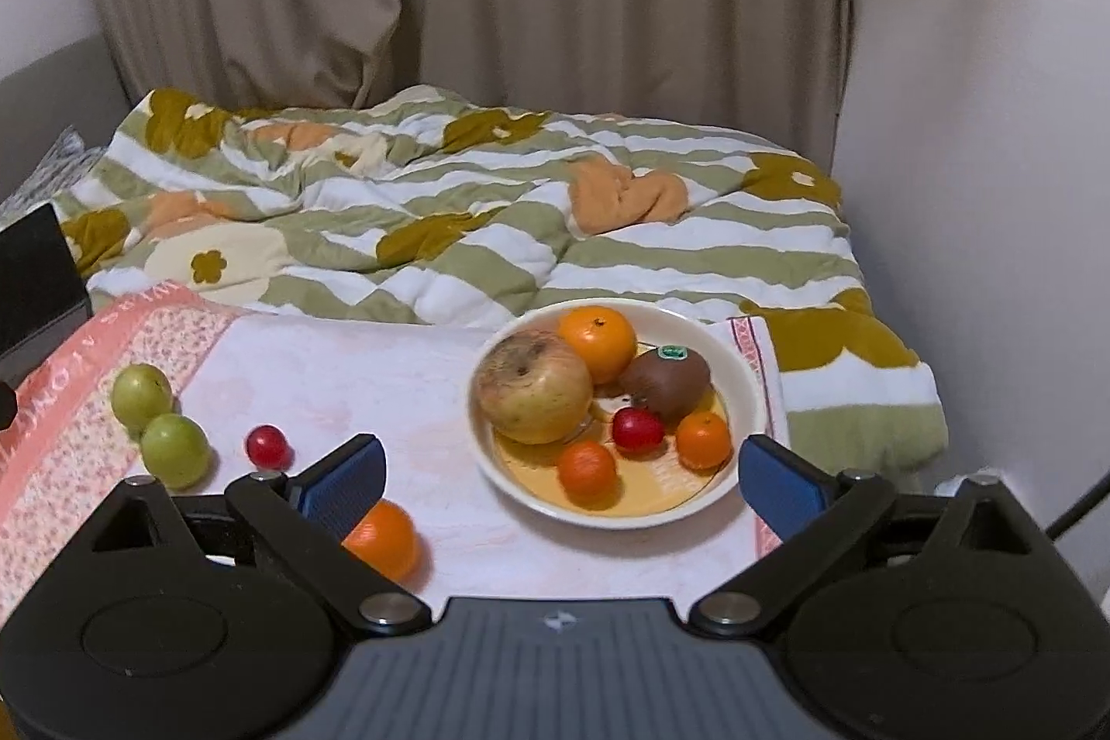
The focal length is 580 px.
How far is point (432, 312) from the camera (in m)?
0.730
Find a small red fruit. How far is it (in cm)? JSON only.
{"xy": [267, 445], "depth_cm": 34.7}
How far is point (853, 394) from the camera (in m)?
0.525
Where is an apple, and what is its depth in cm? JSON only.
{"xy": [535, 386], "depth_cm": 33.6}
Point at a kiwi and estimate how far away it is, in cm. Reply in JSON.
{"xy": [667, 382], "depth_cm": 36.9}
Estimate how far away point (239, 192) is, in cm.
100.5
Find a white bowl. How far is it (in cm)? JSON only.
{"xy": [740, 370], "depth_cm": 38.9}
